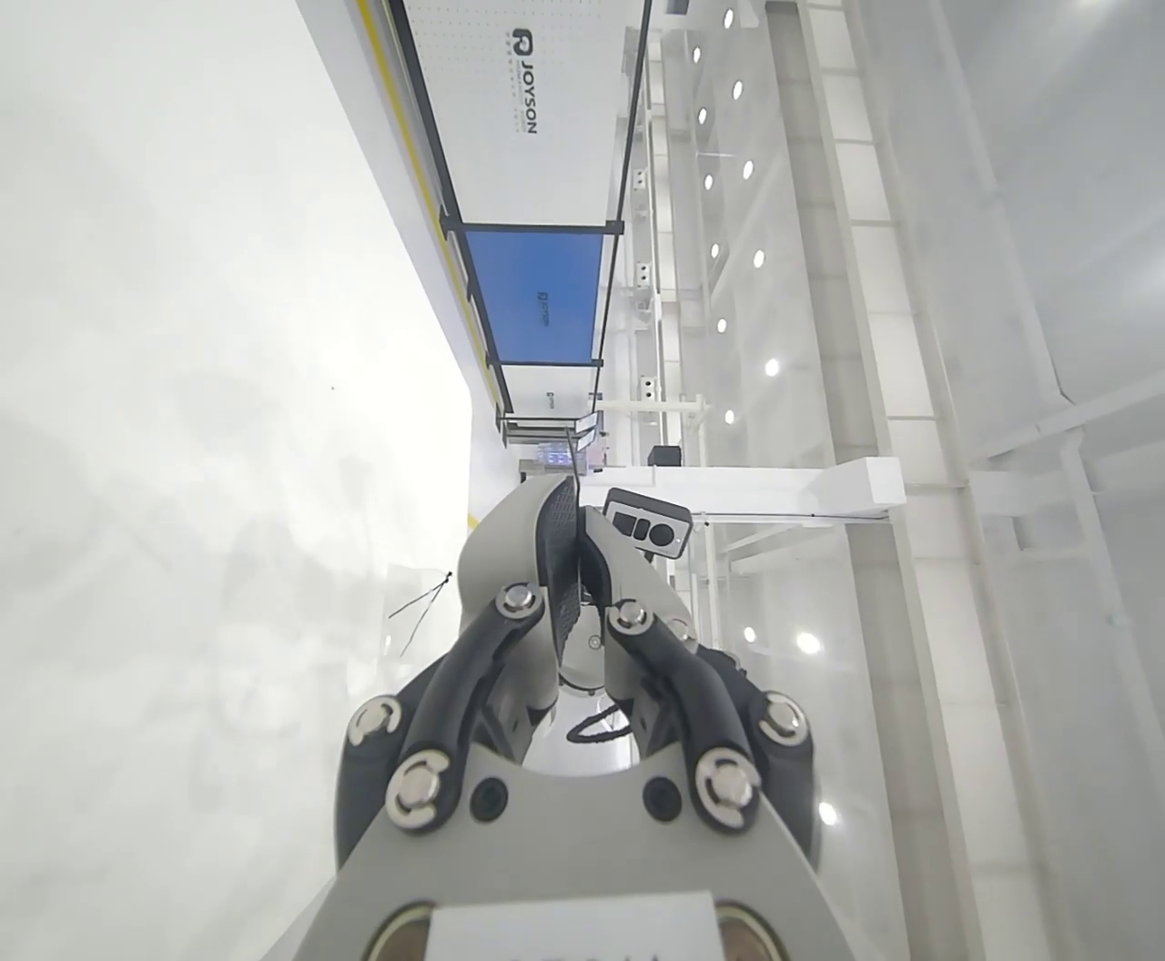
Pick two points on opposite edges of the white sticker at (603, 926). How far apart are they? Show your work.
True size ≈ 3.5 cm
Endpoints: (430, 926), (716, 926)
Apparent size = 716 - 430 = 286 px
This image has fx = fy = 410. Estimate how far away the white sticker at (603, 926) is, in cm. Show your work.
Depth = focal length * true size / apparent size = 410 * 3.5 / 286 = 5.0 cm
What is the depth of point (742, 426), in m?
4.530
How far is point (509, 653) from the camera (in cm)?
8.4
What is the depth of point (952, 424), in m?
2.727
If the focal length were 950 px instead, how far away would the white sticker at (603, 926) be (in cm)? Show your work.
Depth = focal length * true size / apparent size = 950 * 3.5 / 286 = 11.6 cm
